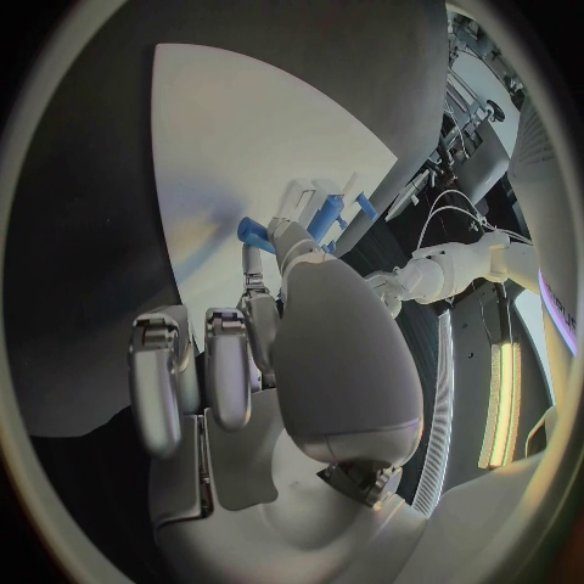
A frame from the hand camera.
Depth-wise, which is further back, point (x=222, y=212) or point (x=366, y=187)?
Answer: Checking point (x=222, y=212) against point (x=366, y=187), the farther from the camera turns out to be point (x=366, y=187).
What's the range from the camera to point (x=305, y=223)?
Answer: The camera is separated from point (x=305, y=223) by 17.8 centimetres.
Point (x=175, y=229) is how far from the camera?
Answer: The distance between the camera and point (x=175, y=229) comes out to 8.9 centimetres.
Camera-to-point (x=326, y=116) range?
Answer: The camera sees point (x=326, y=116) at a depth of 9.5 centimetres.
